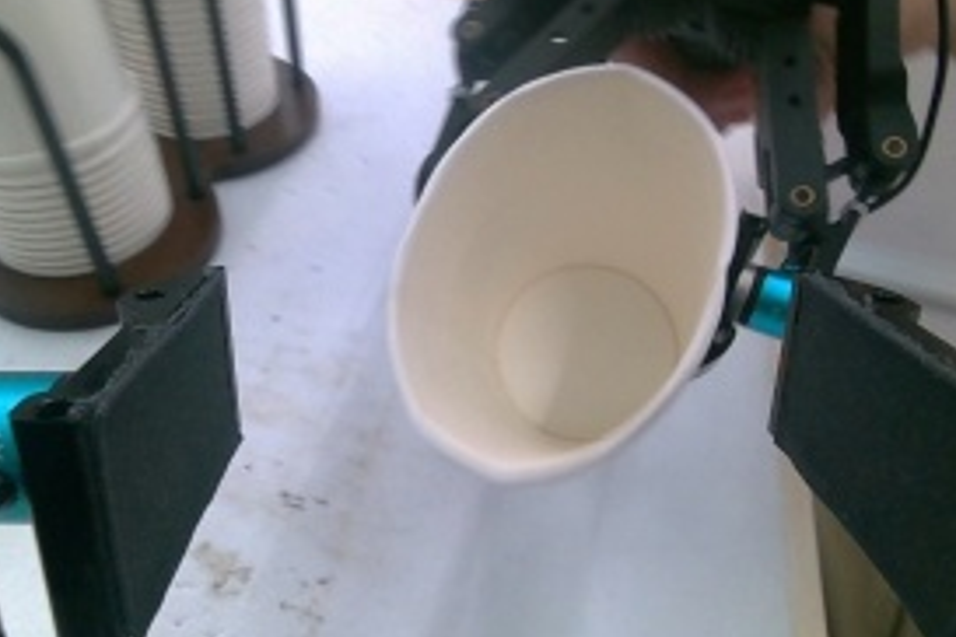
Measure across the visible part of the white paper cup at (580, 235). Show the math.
Real span ≈ 8.3 cm
Endpoints: (477, 471), (650, 77)
Span in pixels = √((650 − 477)² + (471 − 77)²) = 430 px
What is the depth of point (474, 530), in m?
0.251
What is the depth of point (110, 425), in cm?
7.1
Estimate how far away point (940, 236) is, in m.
1.185
